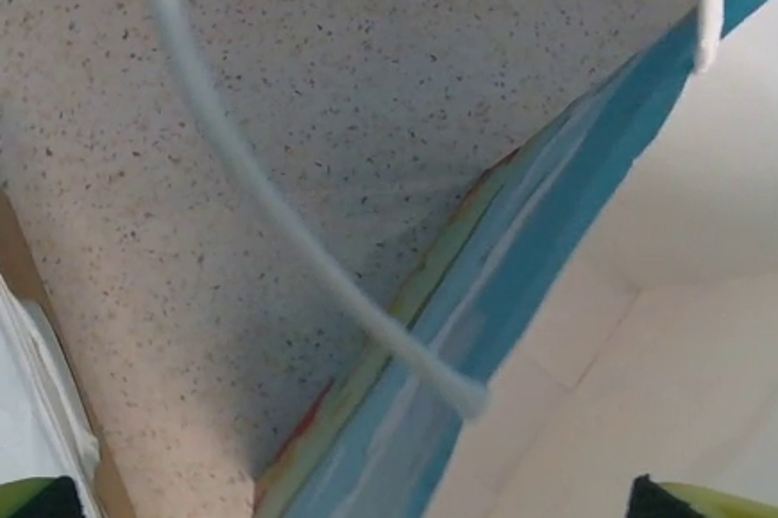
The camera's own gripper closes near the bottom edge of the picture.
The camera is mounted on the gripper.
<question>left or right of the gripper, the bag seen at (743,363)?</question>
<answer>right</answer>
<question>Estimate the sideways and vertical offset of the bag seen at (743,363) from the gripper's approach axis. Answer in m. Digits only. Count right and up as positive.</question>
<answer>(0.150, -0.084)</answer>
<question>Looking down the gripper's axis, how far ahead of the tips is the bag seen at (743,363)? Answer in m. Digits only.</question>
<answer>0.155</answer>
